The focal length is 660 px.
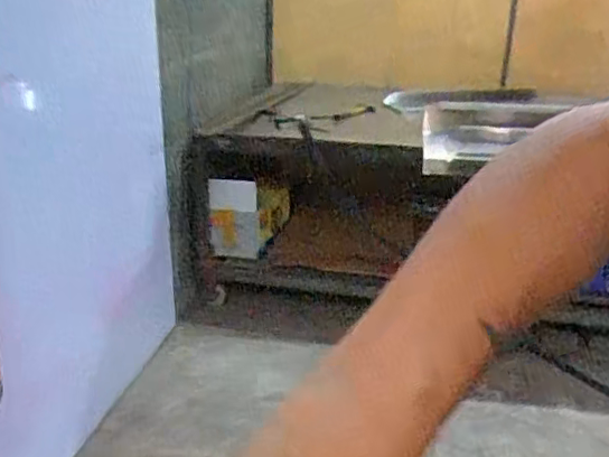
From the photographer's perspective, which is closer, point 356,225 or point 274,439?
point 274,439

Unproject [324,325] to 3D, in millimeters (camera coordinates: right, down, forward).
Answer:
(79, 398, 2701)

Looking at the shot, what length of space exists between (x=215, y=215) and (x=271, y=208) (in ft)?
0.727

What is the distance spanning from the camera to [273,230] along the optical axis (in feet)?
8.340

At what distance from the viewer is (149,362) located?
2.303 metres

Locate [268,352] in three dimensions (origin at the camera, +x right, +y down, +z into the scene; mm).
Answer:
(-132, 445, 2353)

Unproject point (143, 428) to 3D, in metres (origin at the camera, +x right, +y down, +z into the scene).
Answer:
(-0.498, 0.619, 2.000)

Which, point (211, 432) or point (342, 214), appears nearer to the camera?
point (211, 432)

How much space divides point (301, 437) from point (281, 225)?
2.969 ft

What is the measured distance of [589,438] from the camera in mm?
1856

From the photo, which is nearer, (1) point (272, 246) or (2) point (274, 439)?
(2) point (274, 439)

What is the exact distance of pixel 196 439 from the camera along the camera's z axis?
1.998 meters

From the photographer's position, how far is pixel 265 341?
2.361 m

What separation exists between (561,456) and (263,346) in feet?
3.364

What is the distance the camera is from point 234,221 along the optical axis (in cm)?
248.1

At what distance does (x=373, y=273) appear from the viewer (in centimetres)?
265.0

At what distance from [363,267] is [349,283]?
8.7cm

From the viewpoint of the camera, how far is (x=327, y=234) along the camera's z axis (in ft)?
8.469

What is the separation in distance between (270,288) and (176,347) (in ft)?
1.753

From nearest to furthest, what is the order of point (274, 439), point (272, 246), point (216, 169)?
1. point (274, 439)
2. point (216, 169)
3. point (272, 246)

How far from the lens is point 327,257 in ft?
8.746

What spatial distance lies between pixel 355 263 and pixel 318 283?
0.554 feet

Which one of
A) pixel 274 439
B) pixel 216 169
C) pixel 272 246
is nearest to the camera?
pixel 274 439
